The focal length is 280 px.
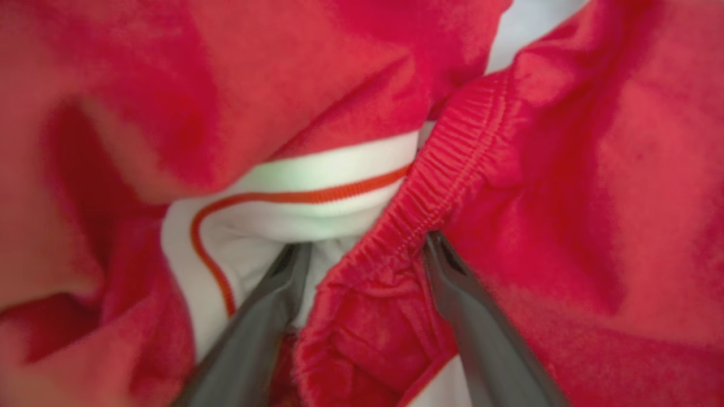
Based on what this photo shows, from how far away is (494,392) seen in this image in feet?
0.19
